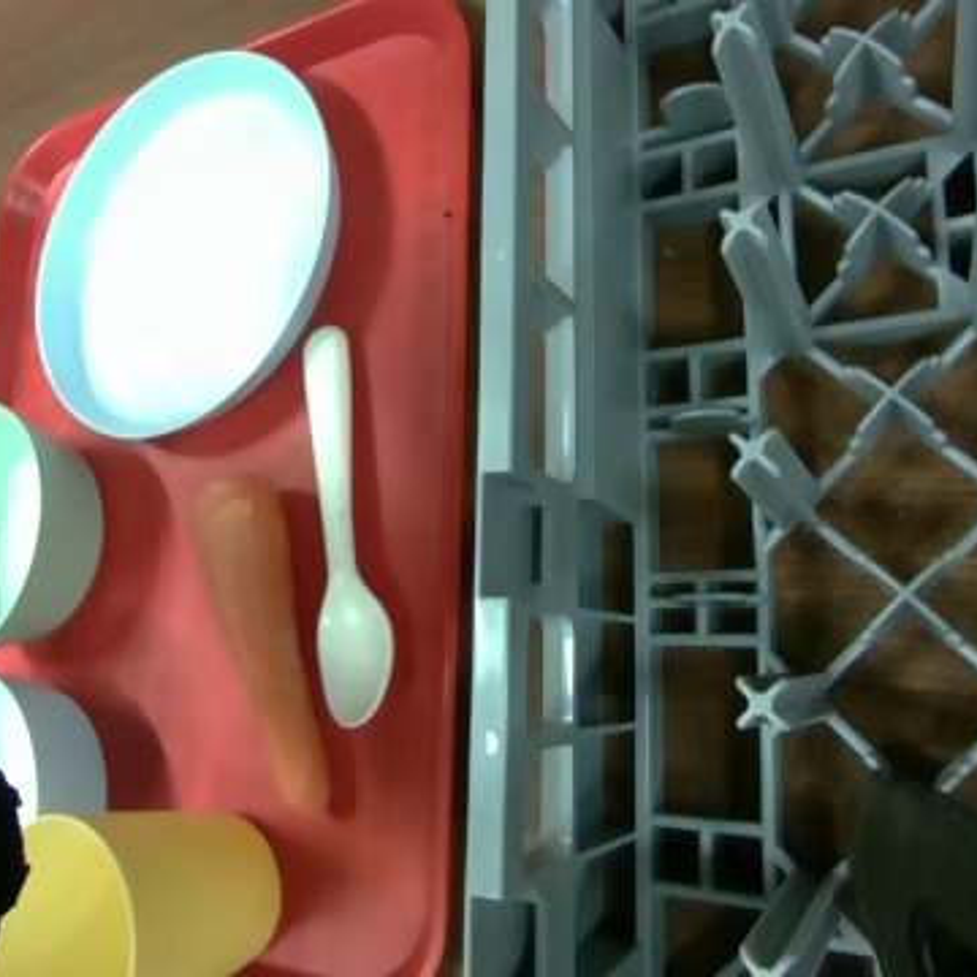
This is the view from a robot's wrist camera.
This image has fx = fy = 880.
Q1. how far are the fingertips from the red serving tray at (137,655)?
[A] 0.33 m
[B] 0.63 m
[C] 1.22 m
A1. [A] 0.33 m

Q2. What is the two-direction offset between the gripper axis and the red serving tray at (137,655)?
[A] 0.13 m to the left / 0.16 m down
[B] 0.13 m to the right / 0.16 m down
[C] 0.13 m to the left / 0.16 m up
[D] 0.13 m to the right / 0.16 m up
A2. [A] 0.13 m to the left / 0.16 m down

